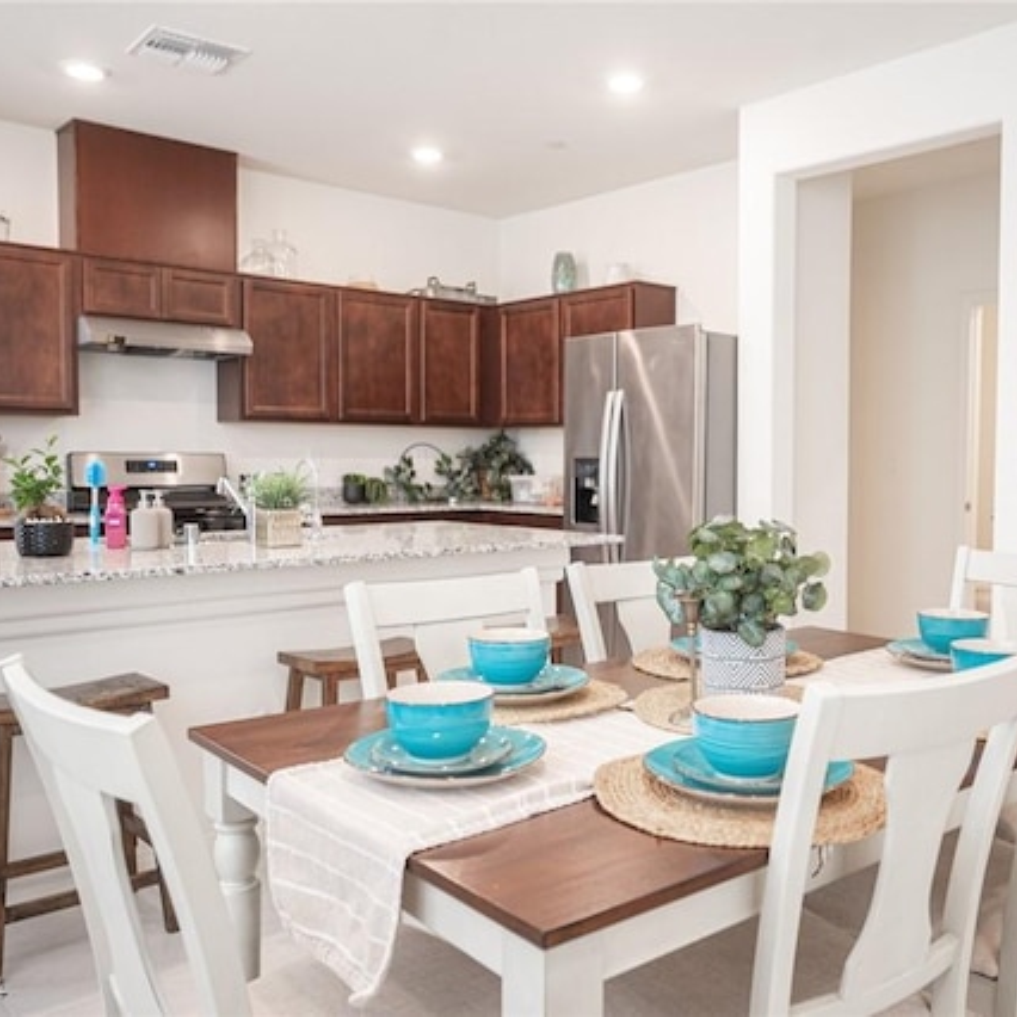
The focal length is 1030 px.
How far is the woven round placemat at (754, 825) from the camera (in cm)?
126.8
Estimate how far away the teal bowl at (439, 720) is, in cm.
136.1
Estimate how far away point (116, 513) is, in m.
3.113
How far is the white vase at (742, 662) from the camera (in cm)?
176.4
